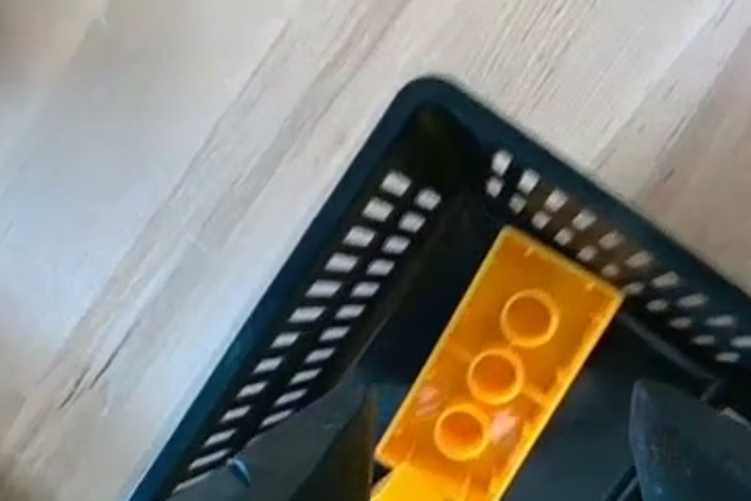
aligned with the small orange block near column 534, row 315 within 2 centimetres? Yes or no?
Yes

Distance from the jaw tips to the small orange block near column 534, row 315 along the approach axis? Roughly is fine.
2 inches

